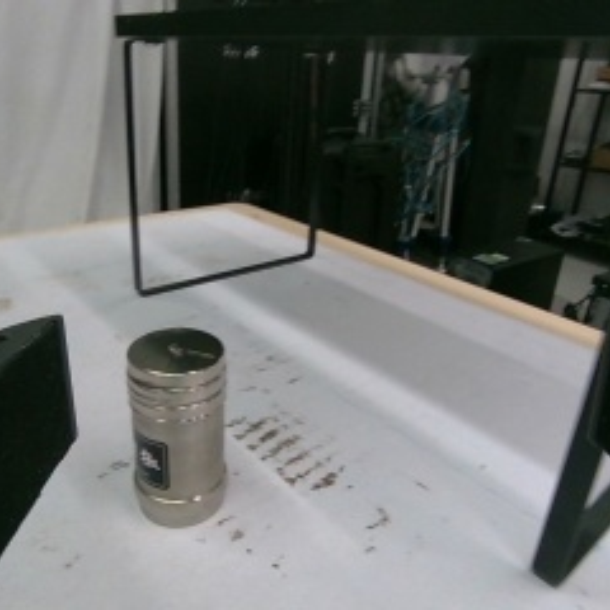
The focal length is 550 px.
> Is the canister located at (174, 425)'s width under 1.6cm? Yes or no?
No
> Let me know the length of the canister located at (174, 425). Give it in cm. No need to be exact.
About 9cm
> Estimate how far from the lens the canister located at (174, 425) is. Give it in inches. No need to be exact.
About 9in
